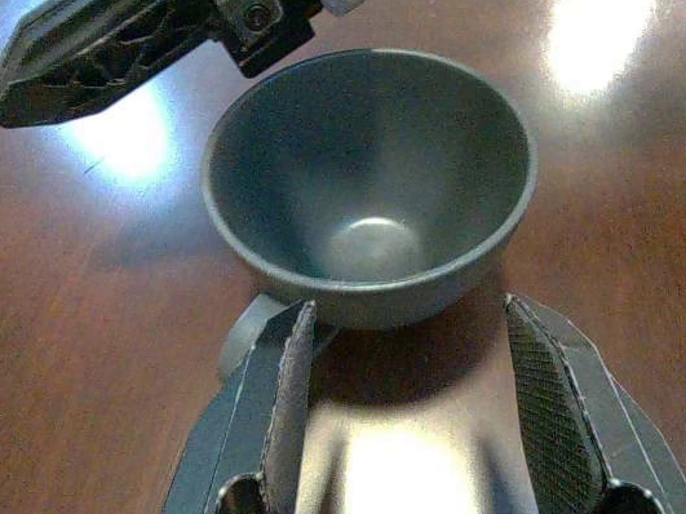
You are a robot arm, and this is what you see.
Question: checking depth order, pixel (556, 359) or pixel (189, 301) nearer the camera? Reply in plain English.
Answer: Pixel (556, 359) is nearer the lens.

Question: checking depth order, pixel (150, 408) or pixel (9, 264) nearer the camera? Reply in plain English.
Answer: Pixel (150, 408) is nearer the lens.

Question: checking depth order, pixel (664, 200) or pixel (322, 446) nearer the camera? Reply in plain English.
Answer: Pixel (322, 446) is nearer the lens.

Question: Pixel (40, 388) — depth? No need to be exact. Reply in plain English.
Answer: Looks like 20 cm.

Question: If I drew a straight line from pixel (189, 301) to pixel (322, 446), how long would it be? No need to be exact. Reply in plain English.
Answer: Close to 8 cm.

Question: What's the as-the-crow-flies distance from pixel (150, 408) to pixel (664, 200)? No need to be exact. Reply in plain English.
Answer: I'd say 22 cm.

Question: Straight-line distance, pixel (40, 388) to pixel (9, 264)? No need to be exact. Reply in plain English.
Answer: They're about 7 cm apart.

